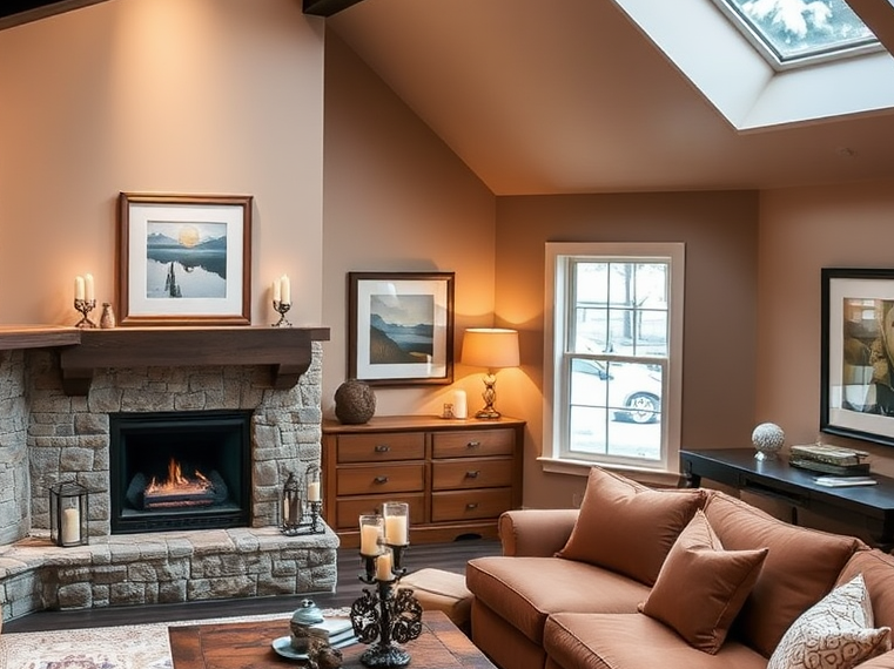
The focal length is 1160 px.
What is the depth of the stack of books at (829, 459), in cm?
557.4
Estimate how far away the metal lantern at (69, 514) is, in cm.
610.9
